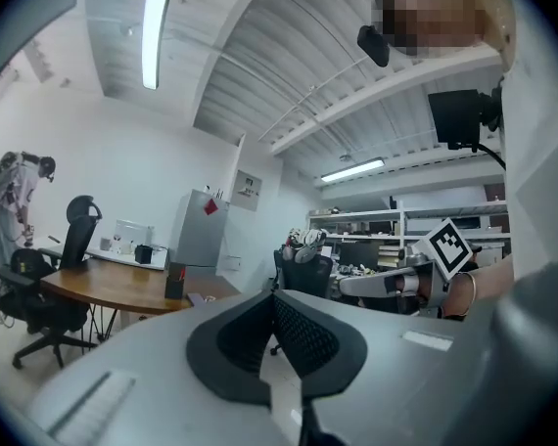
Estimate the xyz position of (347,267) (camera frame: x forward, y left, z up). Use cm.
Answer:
(215.2, -106.1, -69.6)

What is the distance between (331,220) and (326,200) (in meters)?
0.95

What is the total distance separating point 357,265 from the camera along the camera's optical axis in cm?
210.4

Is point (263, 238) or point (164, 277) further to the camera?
point (263, 238)

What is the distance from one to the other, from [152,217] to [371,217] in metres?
3.67

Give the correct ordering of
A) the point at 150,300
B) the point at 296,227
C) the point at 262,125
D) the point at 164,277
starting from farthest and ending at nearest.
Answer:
the point at 296,227
the point at 262,125
the point at 164,277
the point at 150,300

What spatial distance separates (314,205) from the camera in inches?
151.85

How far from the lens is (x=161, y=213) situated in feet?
5.65

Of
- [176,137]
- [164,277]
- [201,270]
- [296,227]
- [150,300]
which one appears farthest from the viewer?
[296,227]

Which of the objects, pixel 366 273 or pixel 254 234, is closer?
pixel 366 273

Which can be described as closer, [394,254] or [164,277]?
[164,277]

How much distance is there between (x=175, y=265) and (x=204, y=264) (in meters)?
1.08

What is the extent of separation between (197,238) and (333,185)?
11.730 feet

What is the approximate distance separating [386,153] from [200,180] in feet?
10.90

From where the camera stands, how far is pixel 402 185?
2520mm

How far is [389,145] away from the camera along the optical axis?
6.799 feet

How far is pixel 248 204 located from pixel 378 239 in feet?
7.62

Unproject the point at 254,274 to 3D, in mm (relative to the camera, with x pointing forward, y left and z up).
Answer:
(2460, 428, -894)

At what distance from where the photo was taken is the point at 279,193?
3.07 meters

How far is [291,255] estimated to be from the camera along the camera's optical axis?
1.24 m

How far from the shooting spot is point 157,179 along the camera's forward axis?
5.494 feet

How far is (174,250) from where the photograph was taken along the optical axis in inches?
56.19

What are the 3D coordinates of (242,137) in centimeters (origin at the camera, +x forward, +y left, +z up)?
(249.8, 68.5, 162.3)
